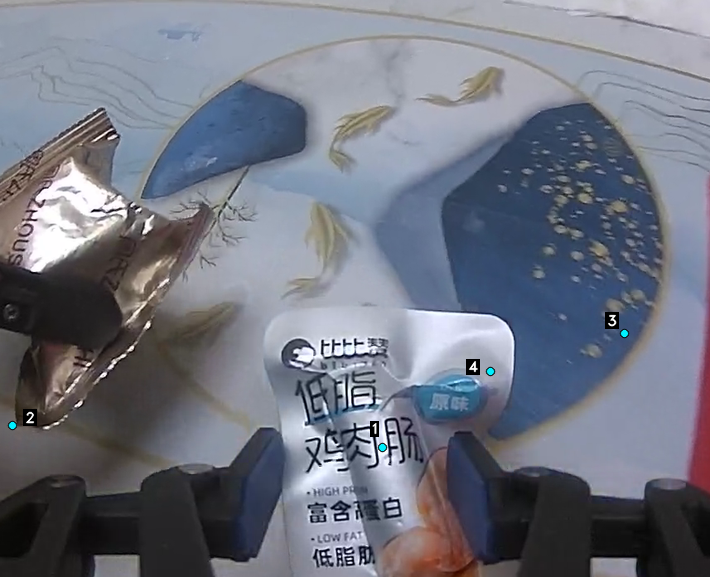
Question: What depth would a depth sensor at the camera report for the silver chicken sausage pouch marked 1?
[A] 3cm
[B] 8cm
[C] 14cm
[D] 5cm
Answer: [C] 14cm

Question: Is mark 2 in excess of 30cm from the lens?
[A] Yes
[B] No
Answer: [B] No

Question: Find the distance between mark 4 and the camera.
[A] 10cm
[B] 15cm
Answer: [B] 15cm

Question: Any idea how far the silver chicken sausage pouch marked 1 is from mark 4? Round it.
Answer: 3cm

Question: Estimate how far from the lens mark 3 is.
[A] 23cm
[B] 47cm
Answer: [A] 23cm

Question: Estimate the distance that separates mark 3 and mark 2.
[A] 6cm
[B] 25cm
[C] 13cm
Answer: [B] 25cm

